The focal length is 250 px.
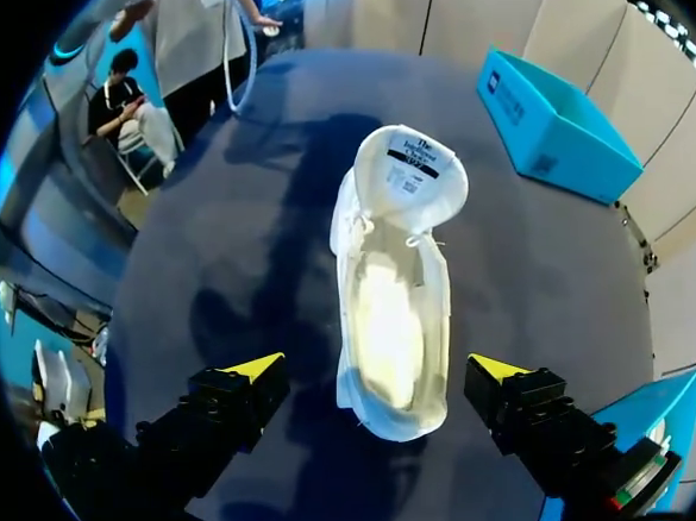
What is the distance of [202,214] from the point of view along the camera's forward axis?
32.3 centimetres

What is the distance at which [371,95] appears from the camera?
450 mm

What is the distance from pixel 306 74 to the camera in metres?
0.524

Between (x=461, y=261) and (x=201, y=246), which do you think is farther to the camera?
(x=201, y=246)

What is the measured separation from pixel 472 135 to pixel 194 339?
549mm

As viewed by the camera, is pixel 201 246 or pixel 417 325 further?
pixel 201 246

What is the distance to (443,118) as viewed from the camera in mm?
412

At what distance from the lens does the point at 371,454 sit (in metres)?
0.191

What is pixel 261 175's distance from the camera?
34.9 centimetres

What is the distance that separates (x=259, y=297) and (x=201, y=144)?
0.368 metres

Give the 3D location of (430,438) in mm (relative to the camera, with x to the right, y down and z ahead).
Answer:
(77, 178, 194)

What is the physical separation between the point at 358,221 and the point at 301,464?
0.239 meters

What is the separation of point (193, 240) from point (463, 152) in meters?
0.441

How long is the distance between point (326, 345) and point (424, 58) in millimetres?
858

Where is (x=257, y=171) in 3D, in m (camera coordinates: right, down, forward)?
(-0.142, -0.136, 0.353)

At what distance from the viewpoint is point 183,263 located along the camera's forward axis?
11.39 inches

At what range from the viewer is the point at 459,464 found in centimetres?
17.6

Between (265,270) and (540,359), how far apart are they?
34.5 centimetres

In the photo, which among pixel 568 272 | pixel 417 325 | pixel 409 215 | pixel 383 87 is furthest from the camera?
pixel 383 87

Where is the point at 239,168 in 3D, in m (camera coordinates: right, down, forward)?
(-0.178, -0.148, 0.361)

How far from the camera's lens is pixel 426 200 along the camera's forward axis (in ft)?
0.558

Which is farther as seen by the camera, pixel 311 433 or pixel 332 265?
pixel 332 265

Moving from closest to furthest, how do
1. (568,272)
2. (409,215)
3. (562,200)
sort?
(409,215), (568,272), (562,200)
